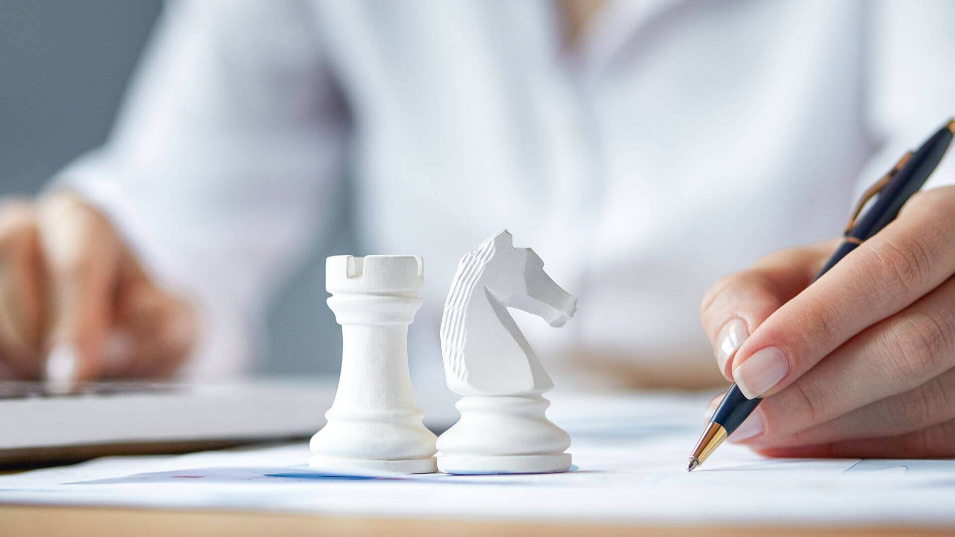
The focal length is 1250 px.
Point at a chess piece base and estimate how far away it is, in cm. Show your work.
Pixel: (503, 463)
Opposite edges: (437, 464), (569, 463)
Span in pixels = √((569 − 437)² + (464 − 463)²) = 132 px
Physical span ≈ 3.1 cm
Distance = focal length × physical span / span in pixels = 1250 × 3.1 / 132 = 29.4 cm
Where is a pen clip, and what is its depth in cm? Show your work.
Pixel: (875, 191)
Opposite edges: (842, 233), (909, 151)
Span in pixels = √((909 − 842)² + (233 − 151)²) = 106 px
Physical span ≈ 3.1 cm
Distance = focal length × physical span / span in pixels = 1250 × 3.1 / 106 = 36.6 cm
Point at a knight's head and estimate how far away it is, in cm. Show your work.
Pixel: (525, 281)
Opposite edges: (484, 244), (566, 320)
Span in pixels = √((566 − 484)² + (320 − 244)²) = 112 px
Physical span ≈ 2.7 cm
Distance = focal length × physical span / span in pixels = 1250 × 2.7 / 112 = 30.1 cm
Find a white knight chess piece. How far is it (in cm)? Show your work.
Pixel: (501, 363)
Opposite edges: (499, 231), (501, 472)
Span in pixels = √((501 − 499)² + (472 − 231)²) = 241 px
Physical span ≈ 5.8 cm
Distance = focal length × physical span / span in pixels = 1250 × 5.8 / 241 = 30.1 cm
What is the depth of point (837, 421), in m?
0.34
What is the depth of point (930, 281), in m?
0.34
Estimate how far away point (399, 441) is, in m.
0.30
